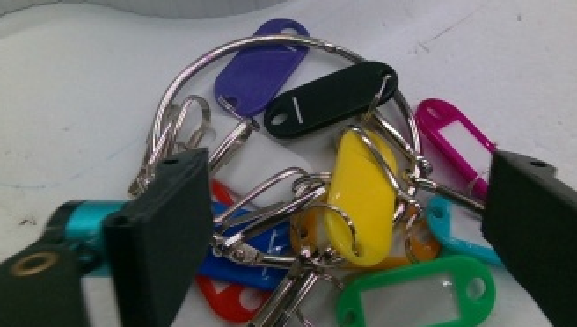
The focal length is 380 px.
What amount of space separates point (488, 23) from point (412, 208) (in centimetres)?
9.1

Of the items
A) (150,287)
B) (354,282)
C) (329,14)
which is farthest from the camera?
(329,14)

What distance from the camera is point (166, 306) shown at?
7.1cm

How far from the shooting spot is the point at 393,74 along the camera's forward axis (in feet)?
0.415

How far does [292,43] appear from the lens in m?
0.143

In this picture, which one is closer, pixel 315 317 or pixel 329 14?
pixel 315 317

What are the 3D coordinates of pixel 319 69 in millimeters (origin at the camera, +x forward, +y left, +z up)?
(143, -12, 36)

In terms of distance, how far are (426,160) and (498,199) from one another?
38 millimetres

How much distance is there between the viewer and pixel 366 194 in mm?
110

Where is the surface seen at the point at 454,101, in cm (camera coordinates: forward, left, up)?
(13.8, -6.2, 2.3)

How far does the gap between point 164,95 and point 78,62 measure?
0.142ft

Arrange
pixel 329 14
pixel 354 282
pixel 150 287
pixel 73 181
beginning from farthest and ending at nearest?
pixel 329 14 → pixel 73 181 → pixel 354 282 → pixel 150 287

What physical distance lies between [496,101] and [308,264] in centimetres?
9.4

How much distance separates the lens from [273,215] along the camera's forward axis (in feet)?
0.374

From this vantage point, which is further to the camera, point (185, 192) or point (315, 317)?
point (315, 317)

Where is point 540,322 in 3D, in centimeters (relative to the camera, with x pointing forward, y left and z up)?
(11.2, -7.7, -4.8)

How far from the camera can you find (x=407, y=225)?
116 millimetres

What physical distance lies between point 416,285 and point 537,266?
0.043 metres

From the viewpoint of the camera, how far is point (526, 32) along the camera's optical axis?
0.489ft

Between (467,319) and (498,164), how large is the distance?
0.052m

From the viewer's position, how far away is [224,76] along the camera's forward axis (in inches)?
5.44

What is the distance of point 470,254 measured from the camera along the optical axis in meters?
0.112

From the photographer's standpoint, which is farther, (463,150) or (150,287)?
(463,150)
